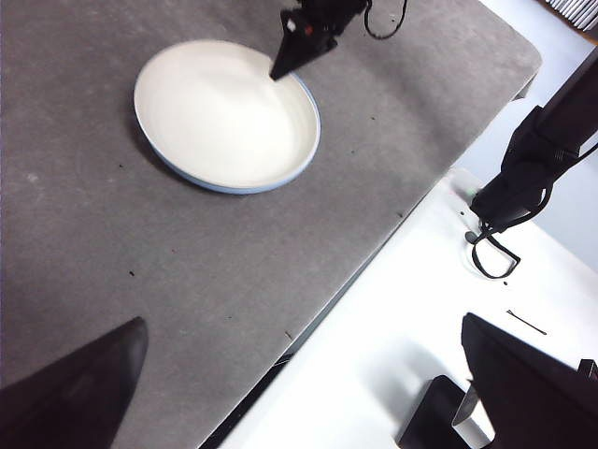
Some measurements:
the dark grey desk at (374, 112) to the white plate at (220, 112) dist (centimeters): 24
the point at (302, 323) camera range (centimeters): 43
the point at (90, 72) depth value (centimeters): 49
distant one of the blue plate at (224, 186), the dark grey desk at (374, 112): dark grey desk
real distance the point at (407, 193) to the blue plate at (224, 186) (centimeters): 25
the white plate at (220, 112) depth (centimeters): 52
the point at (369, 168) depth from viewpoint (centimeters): 57
